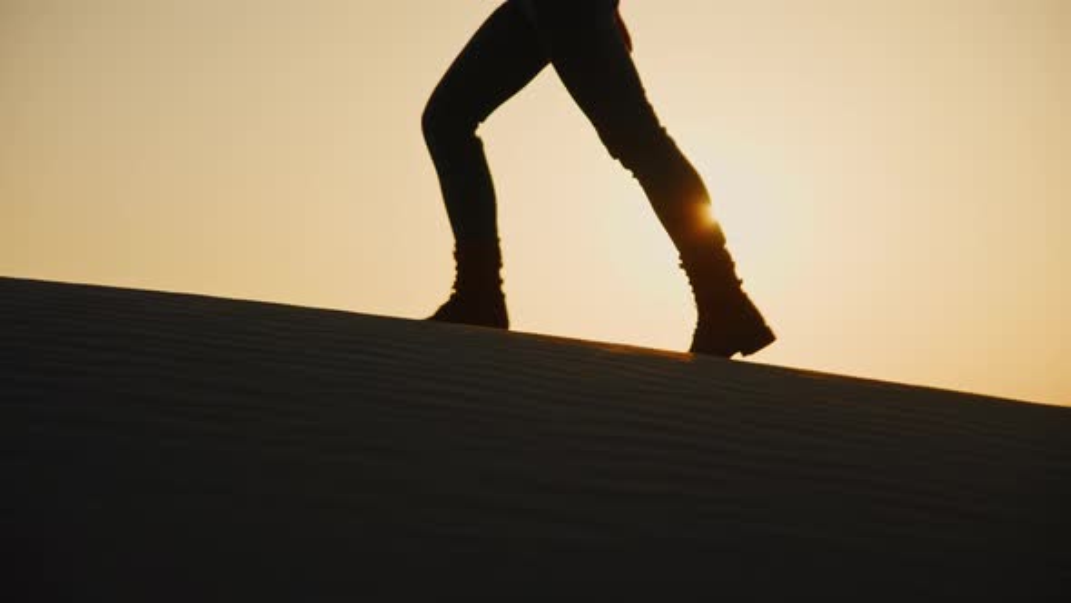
What's the camera depth reading for the boot at <723, 306>? (in metres)
About 4.03 m.

Determine the physical width of the boot at <723, 306>. (in metres)
About 0.12 m.

